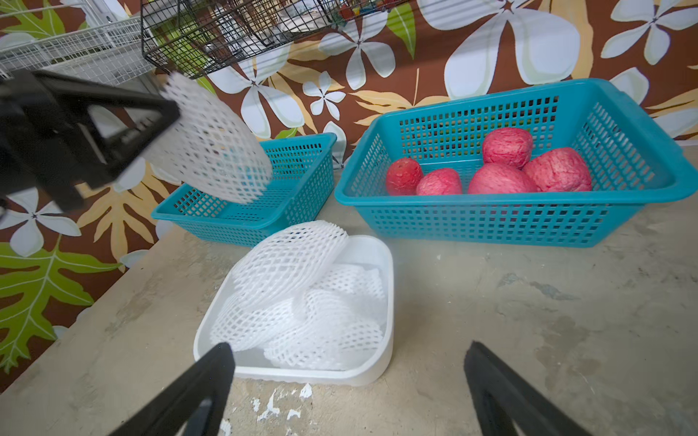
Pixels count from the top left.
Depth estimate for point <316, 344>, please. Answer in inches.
Estimated at 9.6 in.

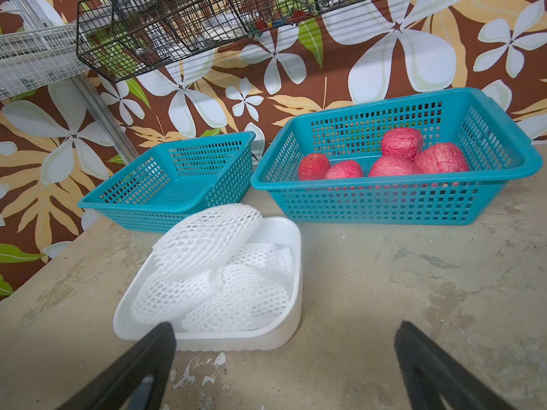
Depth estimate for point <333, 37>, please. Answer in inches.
Estimated at 17.0 in.

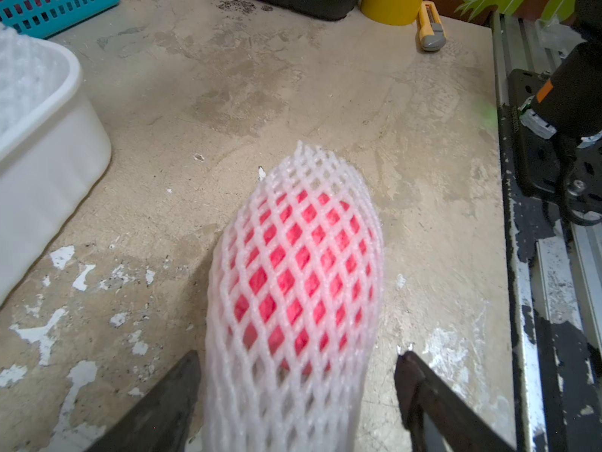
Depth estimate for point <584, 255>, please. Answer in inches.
Estimated at 7.5 in.

